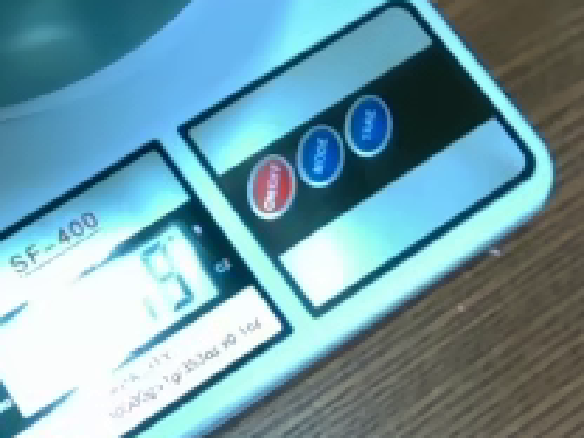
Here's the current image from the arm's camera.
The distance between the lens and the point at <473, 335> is 22.5 cm.
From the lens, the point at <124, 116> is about 21.8 cm away.
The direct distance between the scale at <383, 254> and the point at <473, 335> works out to 3.1 cm.
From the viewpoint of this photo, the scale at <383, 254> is 21.6 cm away.
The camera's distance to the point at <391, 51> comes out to 23.5 cm.
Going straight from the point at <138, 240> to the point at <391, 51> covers 7.9 cm.
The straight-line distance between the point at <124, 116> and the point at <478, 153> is 8.5 cm.
